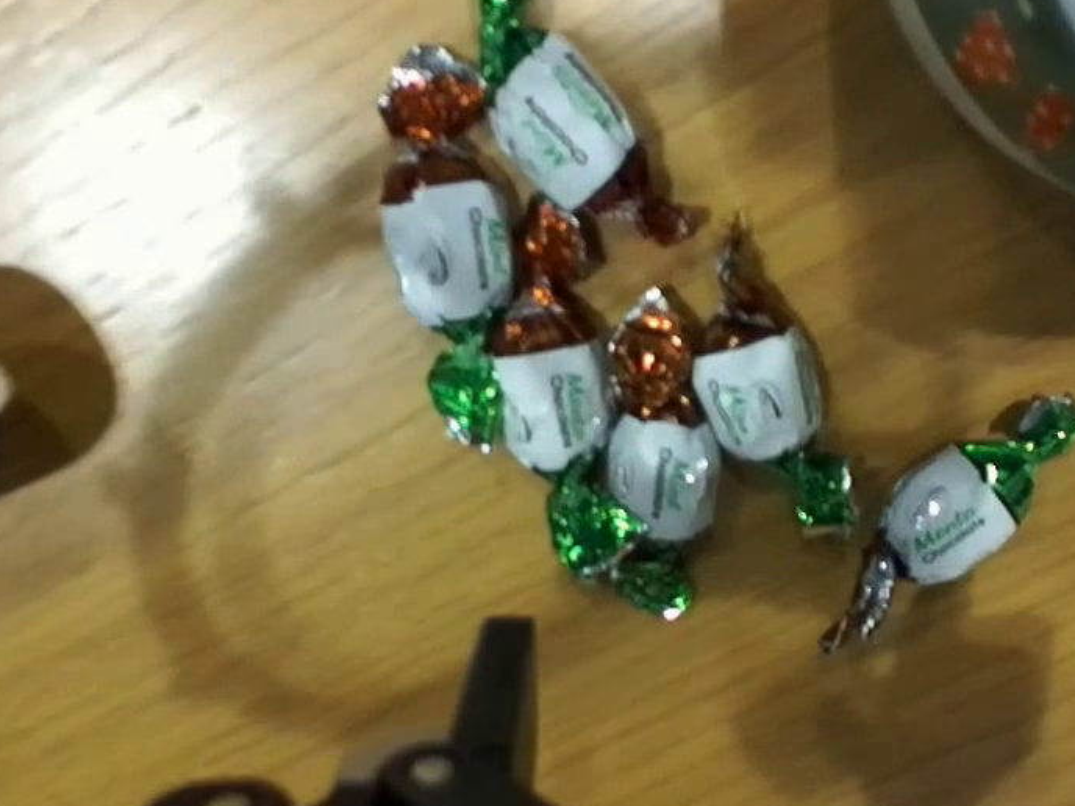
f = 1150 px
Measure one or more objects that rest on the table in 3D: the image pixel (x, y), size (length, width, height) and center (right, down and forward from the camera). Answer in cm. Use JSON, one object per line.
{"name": "wrapped candy", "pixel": [444, 224], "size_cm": [6.3, 1.9, 1.6], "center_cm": [-1.3, -2.4, 19.5]}
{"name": "wrapped candy", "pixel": [757, 383], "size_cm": [5.4, 2.0, 1.7], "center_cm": [3.9, -0.1, 19.8]}
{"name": "wrapped candy", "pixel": [663, 458], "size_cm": [5.8, 1.9, 1.5], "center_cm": [2.1, 1.0, 20.2]}

